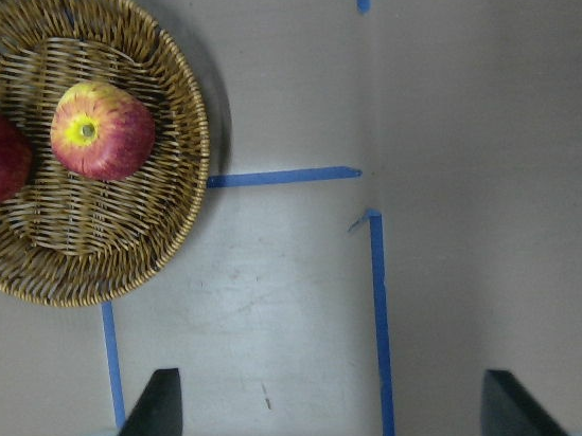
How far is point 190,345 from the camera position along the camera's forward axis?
0.424 metres

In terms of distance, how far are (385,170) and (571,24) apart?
17.2 cm

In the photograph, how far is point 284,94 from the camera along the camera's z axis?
0.394 metres

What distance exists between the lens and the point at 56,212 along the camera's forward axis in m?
0.416

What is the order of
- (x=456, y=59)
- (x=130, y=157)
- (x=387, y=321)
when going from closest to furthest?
1. (x=130, y=157)
2. (x=456, y=59)
3. (x=387, y=321)

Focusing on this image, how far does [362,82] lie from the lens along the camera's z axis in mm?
388

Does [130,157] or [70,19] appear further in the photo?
[70,19]

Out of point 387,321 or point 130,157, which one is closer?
point 130,157

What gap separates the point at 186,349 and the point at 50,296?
119 mm

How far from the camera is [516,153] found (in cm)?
38.2

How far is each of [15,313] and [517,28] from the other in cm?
48.1

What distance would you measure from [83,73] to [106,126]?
94mm

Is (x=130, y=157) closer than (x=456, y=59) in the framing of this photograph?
Yes

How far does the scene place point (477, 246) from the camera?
392 mm

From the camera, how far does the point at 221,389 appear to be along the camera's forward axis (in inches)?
16.75

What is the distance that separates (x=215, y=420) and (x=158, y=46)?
31.6 centimetres

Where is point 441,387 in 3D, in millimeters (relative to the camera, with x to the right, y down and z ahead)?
(124, 140, 406)

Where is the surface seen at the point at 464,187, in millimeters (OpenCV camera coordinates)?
(136, -24, 388)

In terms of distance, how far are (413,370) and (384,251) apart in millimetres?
103

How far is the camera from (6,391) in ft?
1.464

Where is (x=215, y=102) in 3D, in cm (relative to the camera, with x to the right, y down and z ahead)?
(-6.1, -9.5, 40.0)

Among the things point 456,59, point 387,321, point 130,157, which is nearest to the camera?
point 130,157

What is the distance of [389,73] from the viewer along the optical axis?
385 millimetres
